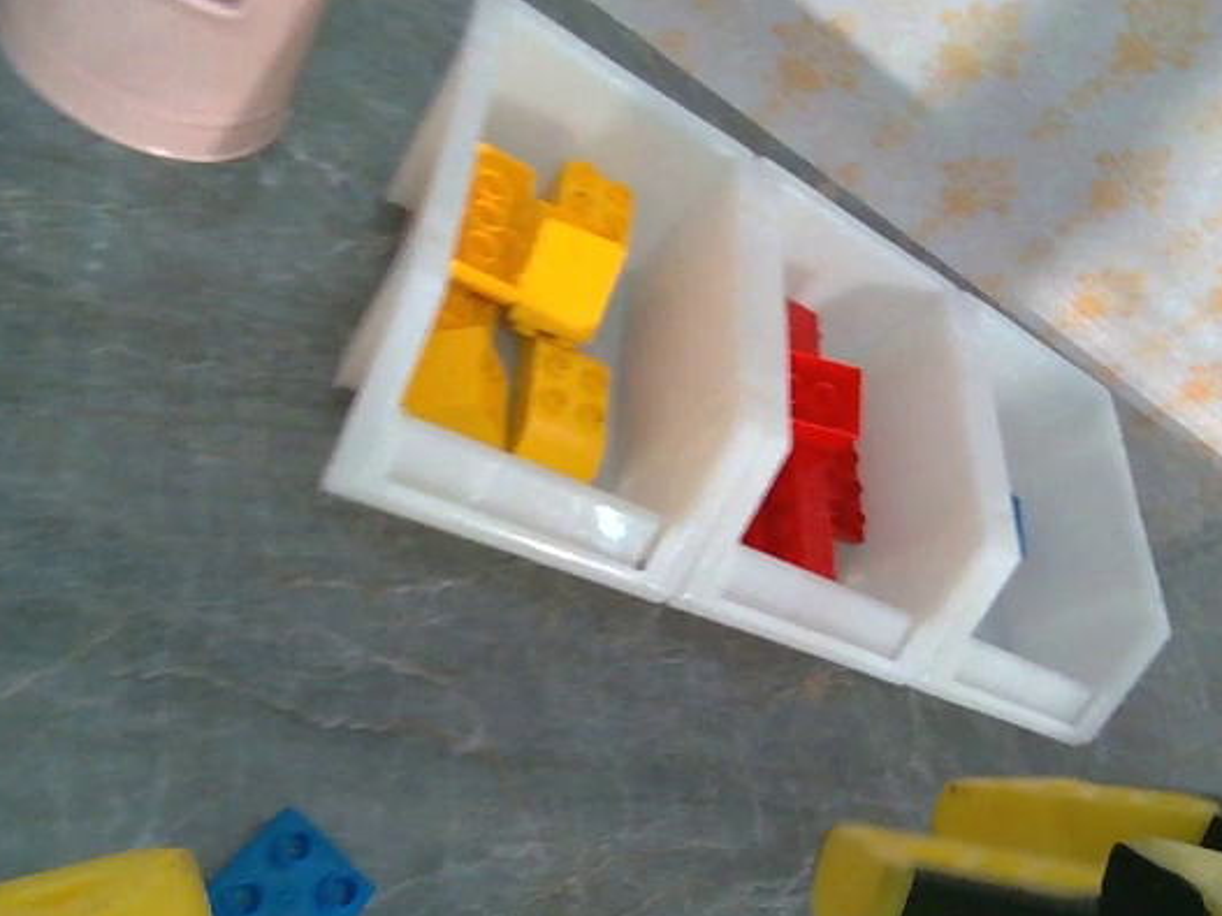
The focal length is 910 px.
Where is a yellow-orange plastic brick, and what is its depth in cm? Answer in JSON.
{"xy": [562, 418], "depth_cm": 32.6}
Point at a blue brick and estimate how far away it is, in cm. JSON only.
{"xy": [288, 893], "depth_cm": 22.0}
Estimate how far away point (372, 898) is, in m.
0.25
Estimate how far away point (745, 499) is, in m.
0.30
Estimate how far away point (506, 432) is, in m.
0.33
